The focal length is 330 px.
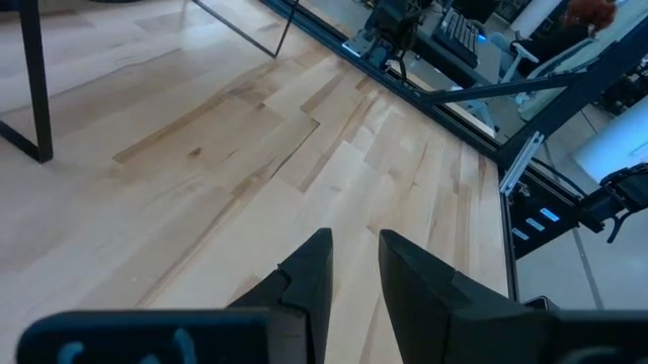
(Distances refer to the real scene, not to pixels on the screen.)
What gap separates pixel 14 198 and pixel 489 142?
0.815 m

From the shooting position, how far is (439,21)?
1.056m

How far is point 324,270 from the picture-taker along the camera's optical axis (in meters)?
0.076

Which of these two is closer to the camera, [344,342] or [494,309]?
[494,309]

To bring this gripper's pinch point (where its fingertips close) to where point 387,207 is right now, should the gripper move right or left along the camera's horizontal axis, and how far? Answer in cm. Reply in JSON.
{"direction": "right", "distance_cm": 7.8}

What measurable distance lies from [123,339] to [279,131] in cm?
44.8

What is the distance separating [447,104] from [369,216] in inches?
18.98

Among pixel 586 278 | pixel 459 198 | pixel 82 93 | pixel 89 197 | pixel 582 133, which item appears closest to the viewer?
pixel 89 197

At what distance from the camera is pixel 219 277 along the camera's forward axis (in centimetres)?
29.9

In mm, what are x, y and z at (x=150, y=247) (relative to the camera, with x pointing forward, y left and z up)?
(287, 155, -54)

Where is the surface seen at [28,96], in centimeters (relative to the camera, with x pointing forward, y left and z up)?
(32.0, 29.4, 8.8)

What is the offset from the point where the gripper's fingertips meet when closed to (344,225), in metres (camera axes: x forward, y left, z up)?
(0.307, -0.013, -0.032)

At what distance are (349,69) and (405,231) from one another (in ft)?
1.330

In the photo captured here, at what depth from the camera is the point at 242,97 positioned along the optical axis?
0.479 m

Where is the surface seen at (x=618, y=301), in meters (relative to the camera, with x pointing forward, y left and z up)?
(2.060, -1.850, -0.736)

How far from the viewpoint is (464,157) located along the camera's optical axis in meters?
0.715

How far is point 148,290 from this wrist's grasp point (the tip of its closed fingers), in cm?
23.0

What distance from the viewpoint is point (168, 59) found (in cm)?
45.2

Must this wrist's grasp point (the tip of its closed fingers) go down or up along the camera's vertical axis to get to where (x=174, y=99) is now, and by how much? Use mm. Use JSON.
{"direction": "up", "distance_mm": 129}

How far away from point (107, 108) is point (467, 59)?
37.44 inches

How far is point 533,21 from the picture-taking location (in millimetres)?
3333

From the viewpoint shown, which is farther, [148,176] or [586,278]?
[586,278]

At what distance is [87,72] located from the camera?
37.2cm

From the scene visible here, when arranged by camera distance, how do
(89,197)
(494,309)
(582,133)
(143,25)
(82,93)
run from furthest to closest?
1. (582,133)
2. (143,25)
3. (82,93)
4. (89,197)
5. (494,309)

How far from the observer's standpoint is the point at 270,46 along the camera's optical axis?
0.608 meters

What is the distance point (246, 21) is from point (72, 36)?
30.4 centimetres

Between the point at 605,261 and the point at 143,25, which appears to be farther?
the point at 605,261
